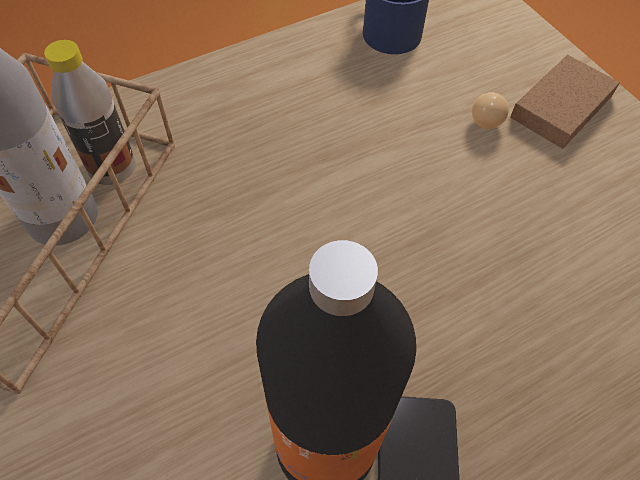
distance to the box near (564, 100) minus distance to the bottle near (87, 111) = 14 cm
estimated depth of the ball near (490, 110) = 69 cm
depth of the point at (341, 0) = 201 cm
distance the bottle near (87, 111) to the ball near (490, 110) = 44 cm
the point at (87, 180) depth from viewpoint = 67 cm
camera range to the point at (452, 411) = 53 cm
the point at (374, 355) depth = 29 cm
